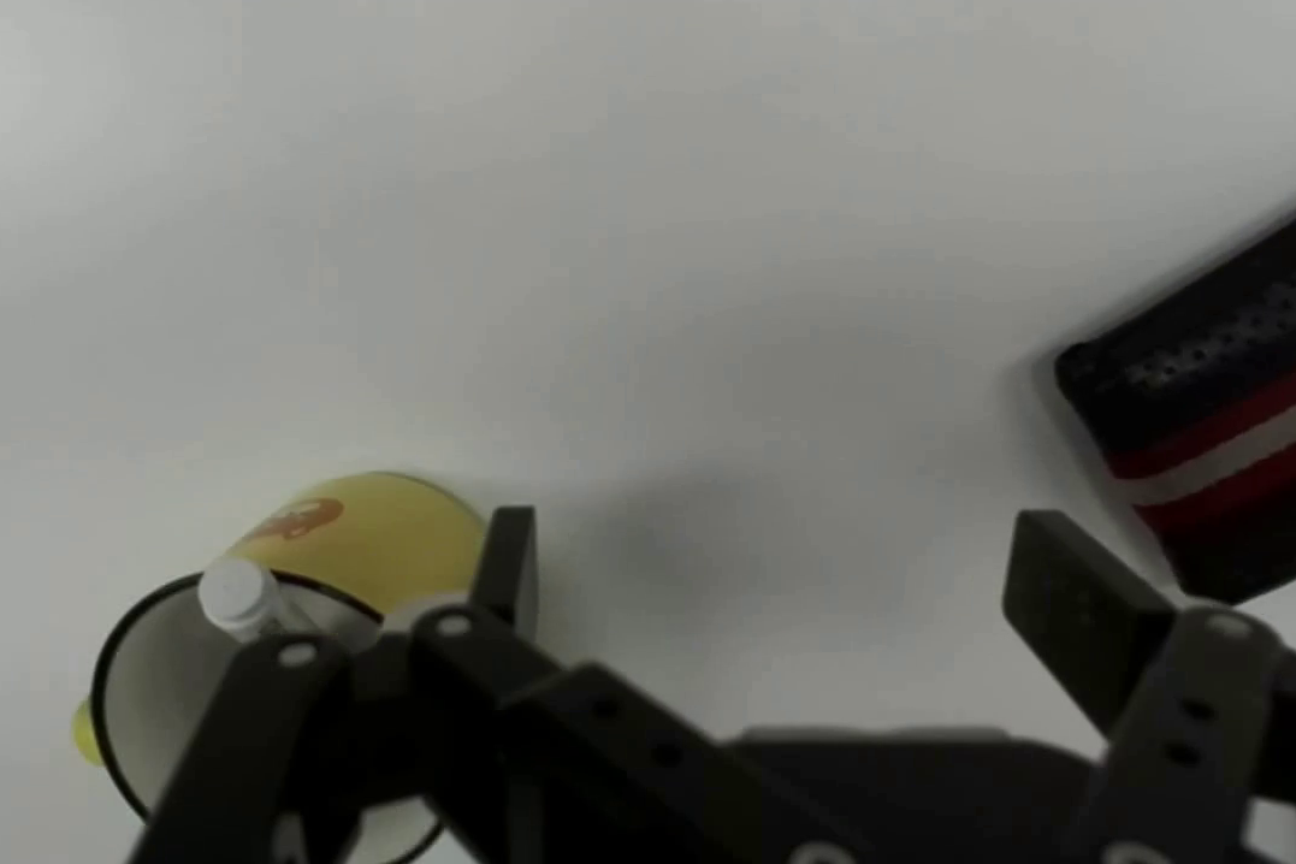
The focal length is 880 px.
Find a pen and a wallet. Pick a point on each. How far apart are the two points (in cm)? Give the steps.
Pen: at (237, 595), depth ~ 19.9 cm
Wallet: at (1240, 432), depth ~ 23.7 cm
Difference across the image ~ 25.5 cm
Depth difference = 23.7 - 19.9 = 3.8 cm
Total distance = sqrt(difference across the image**2 + depth difference**2) = sqrt(25.5**2 + 3.8**2) = 25.8 cm
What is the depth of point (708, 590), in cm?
29.6
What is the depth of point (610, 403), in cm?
27.8
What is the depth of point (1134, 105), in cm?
23.9
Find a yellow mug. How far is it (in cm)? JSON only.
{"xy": [385, 533], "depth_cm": 24.7}
